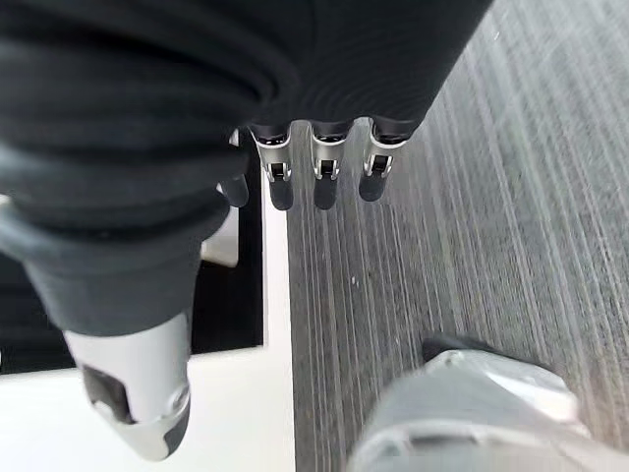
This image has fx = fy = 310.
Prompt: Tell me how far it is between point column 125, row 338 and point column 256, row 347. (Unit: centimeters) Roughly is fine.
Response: 54

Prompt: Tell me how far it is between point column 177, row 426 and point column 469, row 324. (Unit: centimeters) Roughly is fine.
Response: 51

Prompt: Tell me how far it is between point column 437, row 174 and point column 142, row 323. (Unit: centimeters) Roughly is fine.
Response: 59

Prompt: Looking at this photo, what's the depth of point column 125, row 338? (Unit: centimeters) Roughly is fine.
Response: 8

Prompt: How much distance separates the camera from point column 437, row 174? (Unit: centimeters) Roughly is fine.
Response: 56

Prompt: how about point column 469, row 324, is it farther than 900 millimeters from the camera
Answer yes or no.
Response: No.

